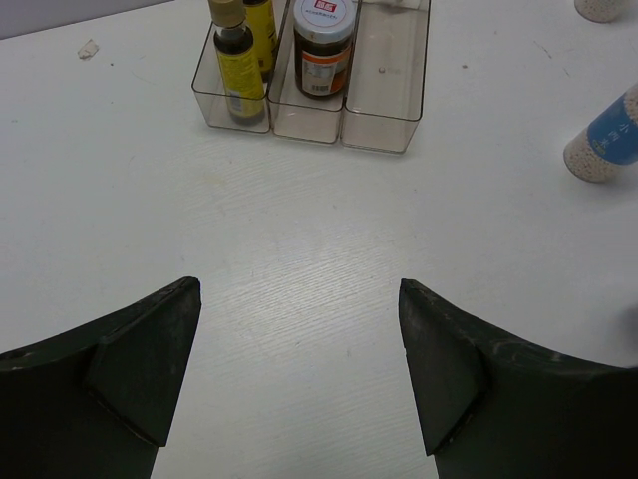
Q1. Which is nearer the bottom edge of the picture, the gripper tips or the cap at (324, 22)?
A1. The gripper tips are nearer the bottom of the picture than the cap at (324, 22).

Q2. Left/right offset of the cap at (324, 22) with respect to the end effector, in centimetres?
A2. 1.6 cm to the right or so.

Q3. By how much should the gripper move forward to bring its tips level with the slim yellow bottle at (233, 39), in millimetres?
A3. About 277 mm along the axis.

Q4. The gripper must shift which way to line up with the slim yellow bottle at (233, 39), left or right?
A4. Easy: left.

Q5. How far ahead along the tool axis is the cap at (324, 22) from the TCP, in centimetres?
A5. 32.3 cm ahead.

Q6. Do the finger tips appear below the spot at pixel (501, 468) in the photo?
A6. No.

